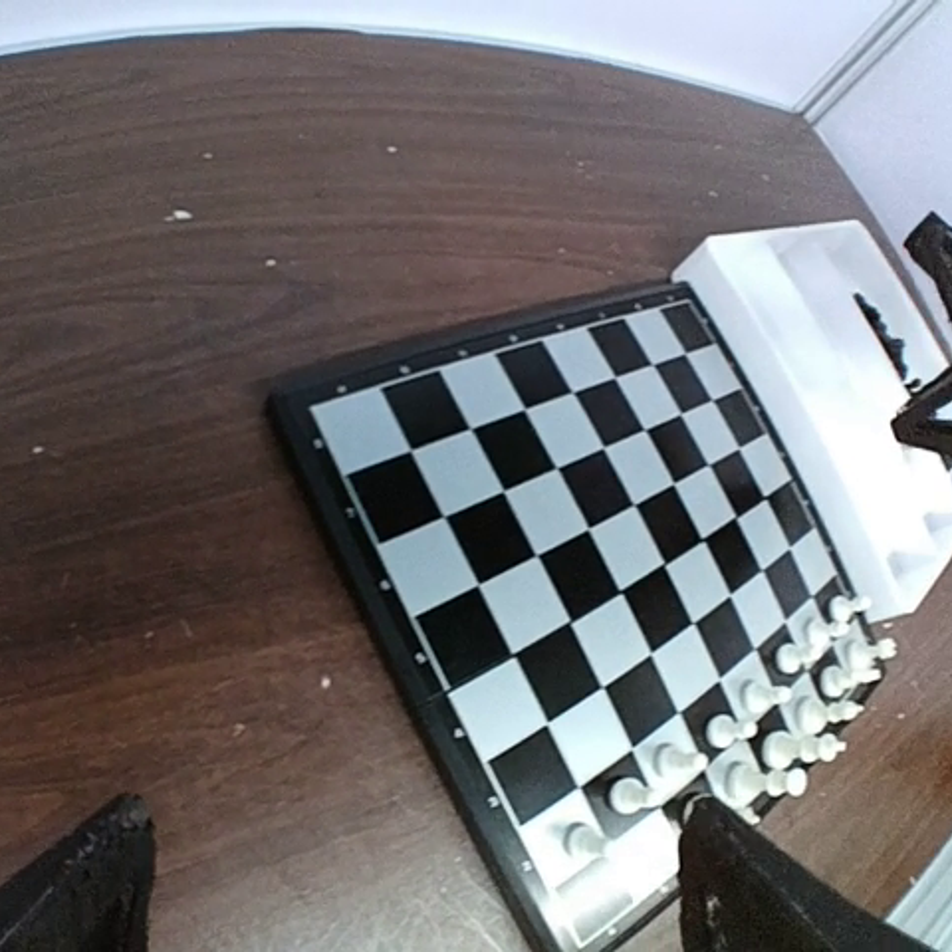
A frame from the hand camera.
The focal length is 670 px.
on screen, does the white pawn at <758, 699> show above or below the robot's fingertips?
above
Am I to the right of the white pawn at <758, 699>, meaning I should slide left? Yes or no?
no
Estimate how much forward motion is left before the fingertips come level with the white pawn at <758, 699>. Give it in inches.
7
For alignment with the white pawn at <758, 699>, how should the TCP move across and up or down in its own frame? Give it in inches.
right 7, down 5
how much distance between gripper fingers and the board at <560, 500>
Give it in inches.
9
